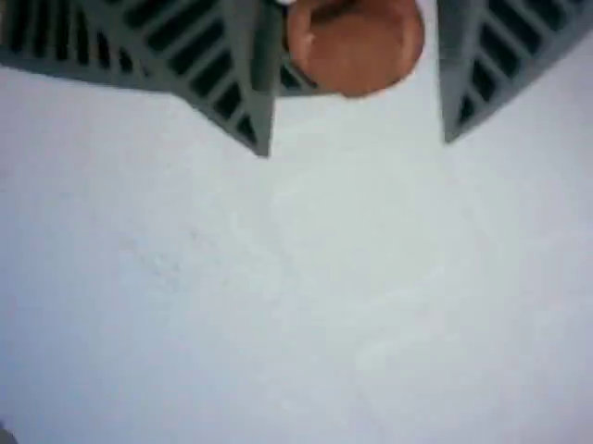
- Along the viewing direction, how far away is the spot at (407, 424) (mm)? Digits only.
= 263
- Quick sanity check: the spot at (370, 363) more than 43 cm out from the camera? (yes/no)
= No.
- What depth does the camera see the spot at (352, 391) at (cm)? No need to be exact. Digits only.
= 26
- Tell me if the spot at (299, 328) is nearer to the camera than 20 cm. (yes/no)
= No.
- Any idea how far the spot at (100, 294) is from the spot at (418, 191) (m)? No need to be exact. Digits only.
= 0.24
